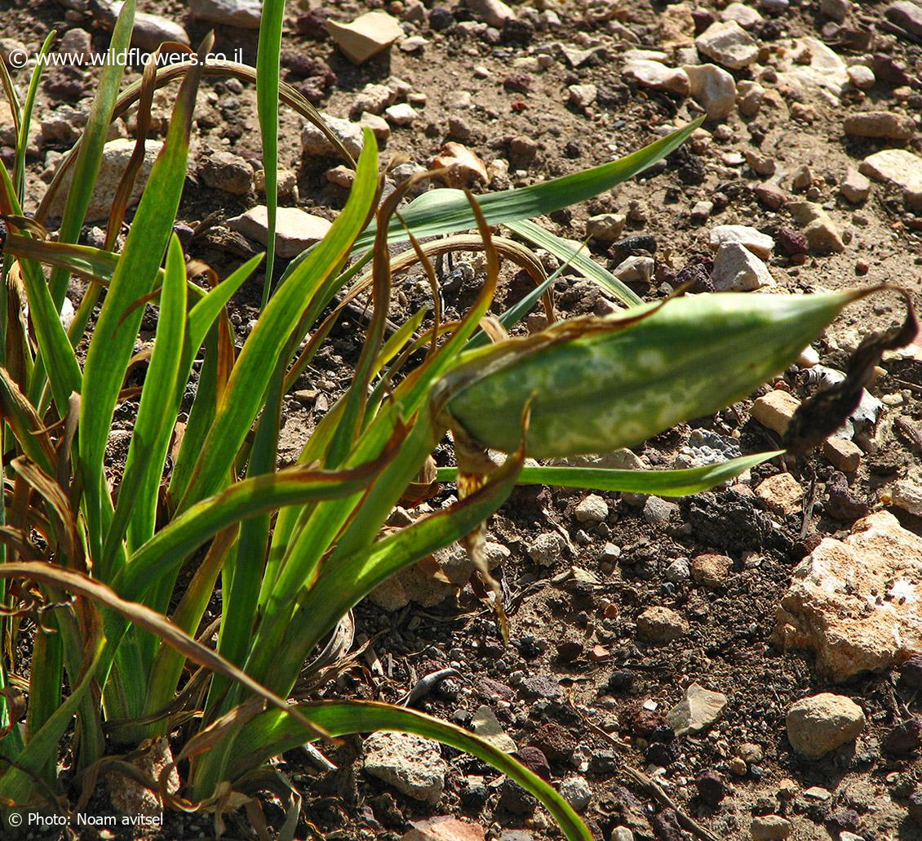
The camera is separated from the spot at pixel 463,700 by 35.3 centimeters.
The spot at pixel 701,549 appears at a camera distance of 39.2 centimeters.
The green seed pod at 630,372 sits 24.4 centimeters from the camera.
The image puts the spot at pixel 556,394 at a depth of 24.7 centimeters.
